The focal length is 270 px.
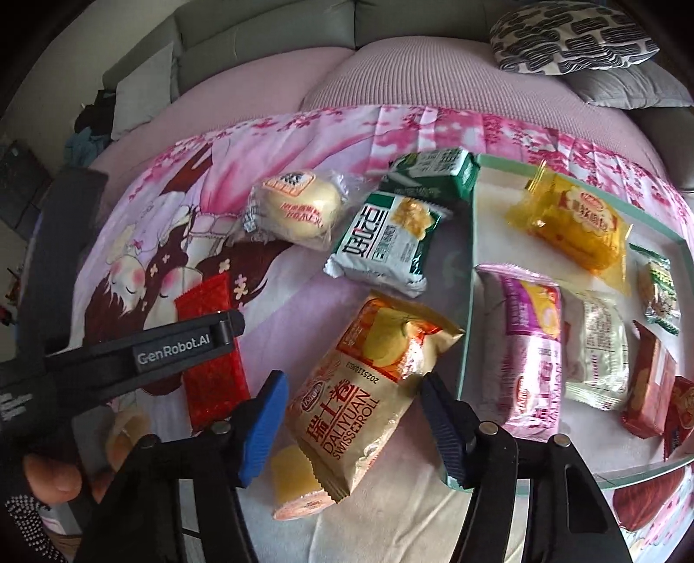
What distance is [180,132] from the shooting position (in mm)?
418

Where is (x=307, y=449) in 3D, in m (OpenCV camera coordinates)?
(-0.022, 0.070, 0.114)

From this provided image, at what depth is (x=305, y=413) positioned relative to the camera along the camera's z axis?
0.401 ft

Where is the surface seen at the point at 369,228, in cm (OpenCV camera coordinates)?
(1.1, -4.9, 16.6)

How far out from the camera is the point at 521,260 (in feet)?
0.53

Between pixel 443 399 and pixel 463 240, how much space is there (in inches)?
5.04

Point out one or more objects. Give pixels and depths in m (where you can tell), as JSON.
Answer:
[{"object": "tan Swiss roll packet", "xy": [365, 390], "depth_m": 0.114}, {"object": "teal-rimmed tray", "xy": [471, 260]}, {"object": "green-white packet", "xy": [386, 243], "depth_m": 0.160}, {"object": "red packet", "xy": [216, 390], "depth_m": 0.156}, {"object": "round bun packet", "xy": [299, 208], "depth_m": 0.163}, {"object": "green box", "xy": [434, 171], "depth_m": 0.156}]

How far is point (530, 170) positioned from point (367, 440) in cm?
22.9

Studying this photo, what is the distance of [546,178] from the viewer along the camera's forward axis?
0.459 feet

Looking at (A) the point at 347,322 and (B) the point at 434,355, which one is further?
(A) the point at 347,322

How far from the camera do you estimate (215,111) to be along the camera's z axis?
0.41m

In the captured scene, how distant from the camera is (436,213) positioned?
0.17 meters

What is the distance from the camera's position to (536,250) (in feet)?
0.53

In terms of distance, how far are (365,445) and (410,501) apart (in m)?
0.06

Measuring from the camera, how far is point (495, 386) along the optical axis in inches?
4.33

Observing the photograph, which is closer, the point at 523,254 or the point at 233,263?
the point at 523,254

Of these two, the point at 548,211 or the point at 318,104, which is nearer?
the point at 548,211

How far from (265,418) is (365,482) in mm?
88
